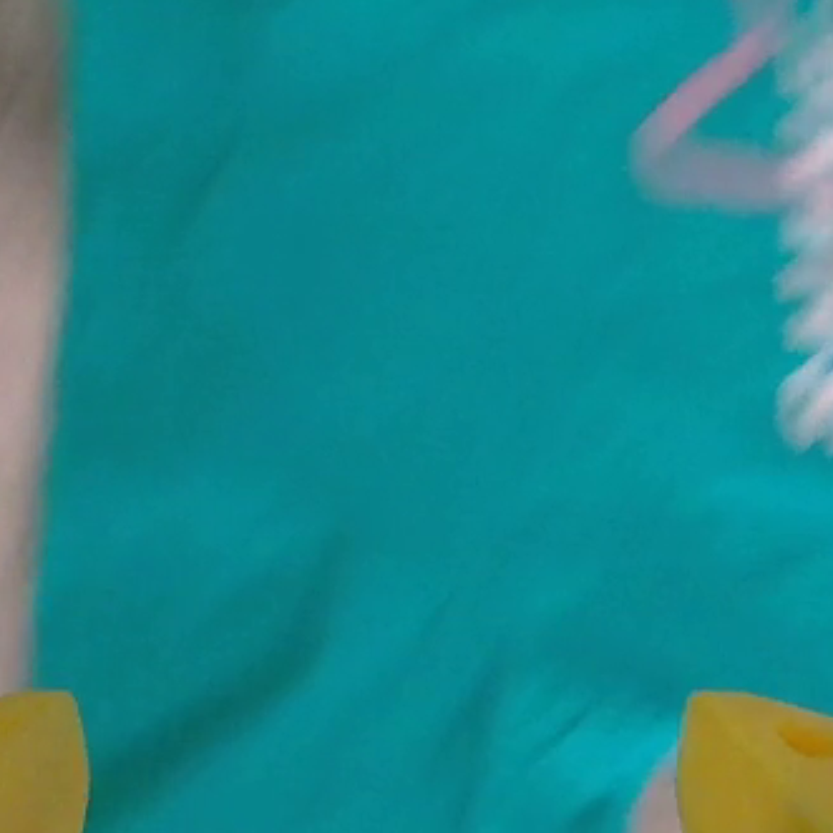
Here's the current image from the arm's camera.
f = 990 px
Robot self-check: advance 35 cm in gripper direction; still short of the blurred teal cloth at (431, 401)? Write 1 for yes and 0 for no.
0
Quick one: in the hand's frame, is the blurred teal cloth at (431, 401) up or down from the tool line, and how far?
Go 4.2 cm down.
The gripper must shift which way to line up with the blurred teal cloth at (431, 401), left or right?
Easy: right.
